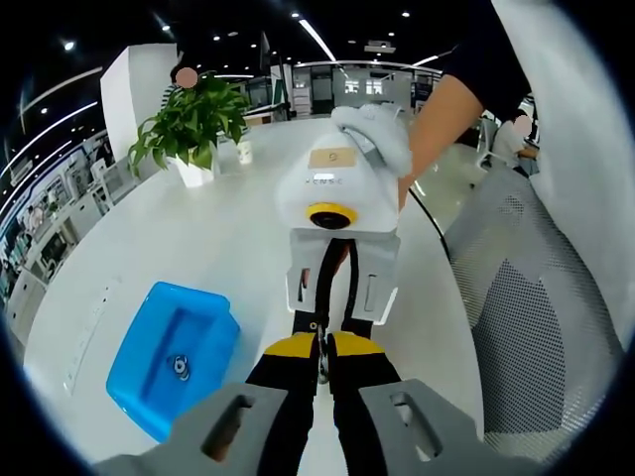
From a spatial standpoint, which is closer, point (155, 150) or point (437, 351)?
point (437, 351)

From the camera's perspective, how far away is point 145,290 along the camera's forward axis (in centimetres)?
25.1

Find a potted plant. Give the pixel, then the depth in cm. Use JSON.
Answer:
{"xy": [193, 124], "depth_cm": 36.3}

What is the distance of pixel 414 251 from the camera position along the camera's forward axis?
29.2cm

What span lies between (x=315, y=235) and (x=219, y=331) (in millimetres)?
129

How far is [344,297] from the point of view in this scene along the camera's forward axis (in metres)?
0.241

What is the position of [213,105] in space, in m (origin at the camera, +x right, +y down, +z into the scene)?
(-0.292, -0.361, 0.428)

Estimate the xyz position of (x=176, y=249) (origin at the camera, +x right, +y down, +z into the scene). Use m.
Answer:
(-0.277, 0.020, 0.329)

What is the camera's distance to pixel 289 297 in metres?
0.159

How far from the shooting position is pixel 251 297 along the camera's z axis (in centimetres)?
24.7

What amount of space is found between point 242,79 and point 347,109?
6284mm

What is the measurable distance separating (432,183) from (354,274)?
2.709m

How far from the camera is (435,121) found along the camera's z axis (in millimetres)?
170

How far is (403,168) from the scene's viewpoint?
0.107 meters

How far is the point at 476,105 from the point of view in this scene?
14.6 cm

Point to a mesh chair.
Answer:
[535,308]

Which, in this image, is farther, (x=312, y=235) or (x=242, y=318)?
(x=242, y=318)

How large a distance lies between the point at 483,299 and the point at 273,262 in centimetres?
30.2

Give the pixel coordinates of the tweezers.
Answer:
(323, 366)

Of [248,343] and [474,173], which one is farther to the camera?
[474,173]
